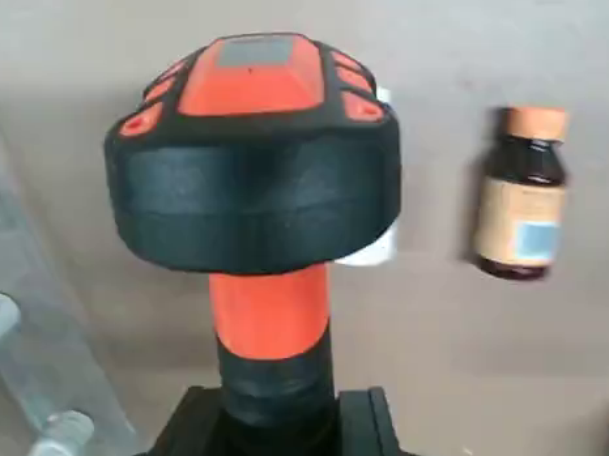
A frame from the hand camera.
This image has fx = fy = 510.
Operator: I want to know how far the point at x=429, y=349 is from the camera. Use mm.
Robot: It's 358 millimeters away.
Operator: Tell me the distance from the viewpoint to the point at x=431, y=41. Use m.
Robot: 0.29 meters or so.
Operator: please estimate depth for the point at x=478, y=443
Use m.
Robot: Its depth is about 0.38 meters.
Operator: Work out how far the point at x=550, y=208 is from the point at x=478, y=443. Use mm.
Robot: It comes to 205 millimeters.
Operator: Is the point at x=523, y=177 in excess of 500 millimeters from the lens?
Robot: No
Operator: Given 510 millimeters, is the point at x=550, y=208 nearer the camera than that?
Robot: Yes
